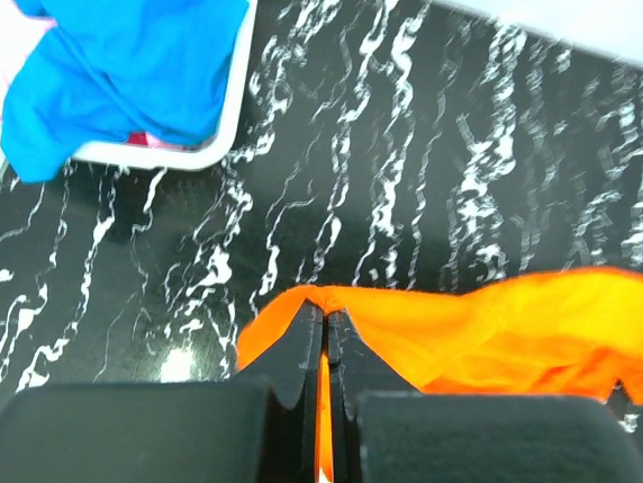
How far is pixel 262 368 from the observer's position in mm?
88

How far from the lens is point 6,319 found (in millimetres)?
421

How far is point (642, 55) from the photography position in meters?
0.574

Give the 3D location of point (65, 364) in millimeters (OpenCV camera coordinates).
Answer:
(-244, 117, 417)

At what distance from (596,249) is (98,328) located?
56.0 centimetres

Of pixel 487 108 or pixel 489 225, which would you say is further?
pixel 487 108

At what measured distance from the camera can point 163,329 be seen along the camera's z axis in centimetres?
43.6

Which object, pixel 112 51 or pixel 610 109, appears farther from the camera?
pixel 610 109

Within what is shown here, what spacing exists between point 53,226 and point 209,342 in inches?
7.76

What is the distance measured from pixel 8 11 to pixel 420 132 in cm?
41.2

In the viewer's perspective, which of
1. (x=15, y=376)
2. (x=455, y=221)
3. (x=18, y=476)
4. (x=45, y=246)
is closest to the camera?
(x=18, y=476)

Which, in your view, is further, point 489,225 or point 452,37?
point 452,37

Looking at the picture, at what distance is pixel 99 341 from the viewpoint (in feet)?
1.397

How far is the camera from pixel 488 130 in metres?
0.536

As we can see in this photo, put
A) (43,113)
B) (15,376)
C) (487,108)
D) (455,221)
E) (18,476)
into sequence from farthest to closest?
1. (487,108)
2. (455,221)
3. (15,376)
4. (43,113)
5. (18,476)

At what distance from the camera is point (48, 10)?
0.362 meters

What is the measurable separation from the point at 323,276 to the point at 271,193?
0.352ft

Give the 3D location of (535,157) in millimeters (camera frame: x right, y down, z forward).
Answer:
(264, -104, 534)

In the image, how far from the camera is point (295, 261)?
1.533 feet

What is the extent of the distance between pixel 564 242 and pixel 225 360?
41.0 centimetres

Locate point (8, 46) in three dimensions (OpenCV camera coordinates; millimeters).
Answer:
(-257, -160, 369)

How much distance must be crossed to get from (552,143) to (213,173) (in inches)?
16.32

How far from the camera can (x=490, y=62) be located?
0.560 meters
